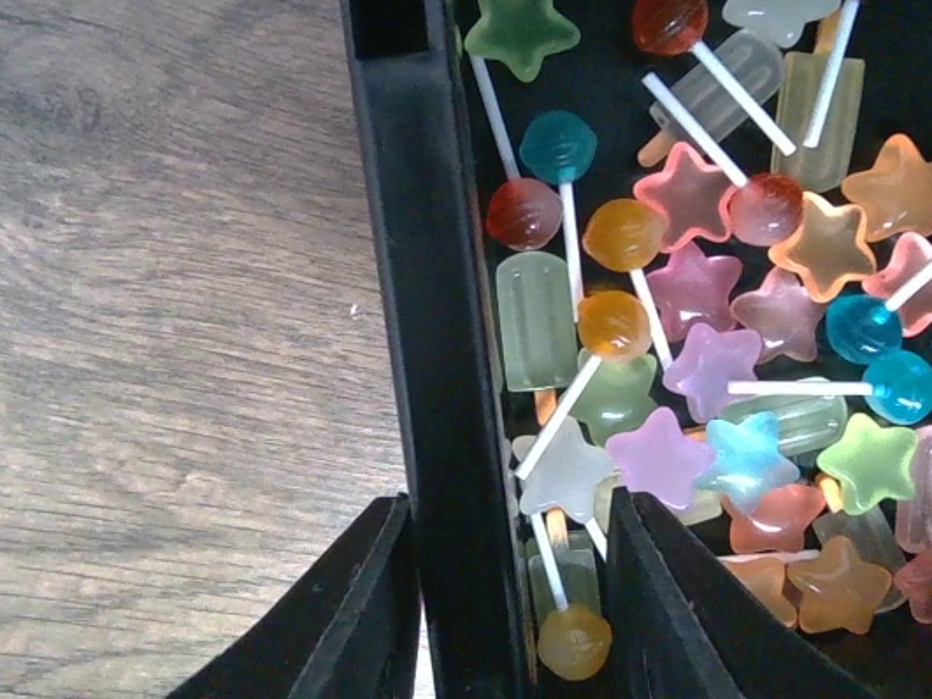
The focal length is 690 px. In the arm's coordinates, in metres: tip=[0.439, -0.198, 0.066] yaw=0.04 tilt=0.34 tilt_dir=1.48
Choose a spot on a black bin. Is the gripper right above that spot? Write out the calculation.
Black bin: at (420, 297)
Going straight down, the gripper lands at: (516, 534)
Error right in the picture ~ -0.011 m
Error up in the picture ~ 0.035 m
Picture right, in the arm's axes = (cos(yaw), sin(yaw)) = (cos(0.04), sin(0.04)) = (0.999, 0.040)
Picture up, in the arm's axes = (-sin(yaw), cos(yaw)) = (-0.040, 0.999)
Move = error right * picture right + error up * picture up = -0.011 * (0.999, 0.040) + 0.035 * (-0.040, 0.999) = (-0.012, 0.035) m
Target = tip + move = (0.439, -0.198) + (-0.012, 0.035) = (0.427, -0.163) m
Distance to move = sqrt((-0.012)**2 + 0.035**2) = 0.037 m
Lined up (within 0.02 m)? 0.037 >= 0.02, so no
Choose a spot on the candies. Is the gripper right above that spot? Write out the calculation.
Candies: at (716, 313)
Going straight down, the gripper lands at: (516, 534)
Error right in the picture ~ 0.045 m
Error up in the picture ~ 0.023 m
Picture right, in the arm's axes = (cos(yaw), sin(yaw)) = (cos(0.04), sin(0.04)) = (0.999, 0.040)
Picture up, in the arm's axes = (-sin(yaw), cos(yaw)) = (-0.040, 0.999)
Move = error right * picture right + error up * picture up = 0.045 * (0.999, 0.040) + 0.023 * (-0.040, 0.999) = (0.044, 0.025) m
Target = tip + move = (0.439, -0.198) + (0.044, 0.025) = (0.483, -0.173) m
Distance to move = sqrt(0.044**2 + 0.025**2) = 0.051 m
Lined up (within 0.02 m)? 0.051 >= 0.02, so no
